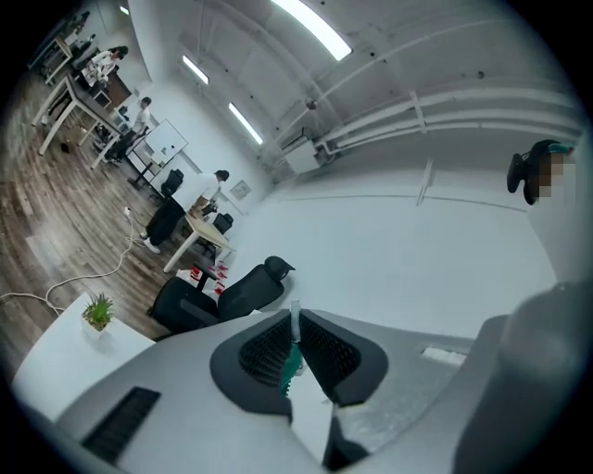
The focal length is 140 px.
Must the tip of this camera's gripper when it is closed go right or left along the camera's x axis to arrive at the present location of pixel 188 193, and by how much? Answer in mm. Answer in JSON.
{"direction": "left", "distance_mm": 1493}

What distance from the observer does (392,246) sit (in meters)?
0.810

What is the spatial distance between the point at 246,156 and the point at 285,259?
14.238 ft

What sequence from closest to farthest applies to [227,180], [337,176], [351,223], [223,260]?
[351,223], [337,176], [223,260], [227,180]

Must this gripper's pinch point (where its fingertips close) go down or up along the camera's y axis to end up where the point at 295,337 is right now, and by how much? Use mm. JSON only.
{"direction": "down", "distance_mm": 25}

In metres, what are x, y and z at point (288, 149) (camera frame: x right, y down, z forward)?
(-0.149, -1.933, 2.733)

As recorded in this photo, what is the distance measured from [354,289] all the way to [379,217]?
0.640 metres

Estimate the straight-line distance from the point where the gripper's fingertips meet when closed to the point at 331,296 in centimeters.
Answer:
83.9

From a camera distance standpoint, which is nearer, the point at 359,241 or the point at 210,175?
the point at 359,241

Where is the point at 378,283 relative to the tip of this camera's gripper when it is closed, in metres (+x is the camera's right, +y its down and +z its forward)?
(0.466, 0.204, 0.608)

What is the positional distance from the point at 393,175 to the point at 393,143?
3.179 feet

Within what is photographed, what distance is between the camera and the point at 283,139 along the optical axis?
3047mm

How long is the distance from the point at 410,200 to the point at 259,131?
14.139ft

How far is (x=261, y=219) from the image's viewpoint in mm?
3062

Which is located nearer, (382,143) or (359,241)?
(359,241)

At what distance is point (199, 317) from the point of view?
597 millimetres

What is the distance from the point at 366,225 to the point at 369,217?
101 millimetres

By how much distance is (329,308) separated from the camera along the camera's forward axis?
2.630ft

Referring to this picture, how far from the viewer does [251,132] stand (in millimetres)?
2855

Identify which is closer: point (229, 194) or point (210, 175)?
point (210, 175)

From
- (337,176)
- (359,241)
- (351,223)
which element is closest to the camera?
(359,241)

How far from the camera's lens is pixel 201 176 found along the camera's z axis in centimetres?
176.5

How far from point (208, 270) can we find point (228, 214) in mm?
2926

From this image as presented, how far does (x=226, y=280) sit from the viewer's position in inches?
72.78

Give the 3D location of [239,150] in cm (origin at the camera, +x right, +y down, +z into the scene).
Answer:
(-185.1, -293.6, 402.8)

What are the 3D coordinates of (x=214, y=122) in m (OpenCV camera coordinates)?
(-2.586, -3.725, 3.355)

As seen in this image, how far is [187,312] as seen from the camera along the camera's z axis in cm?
56.0
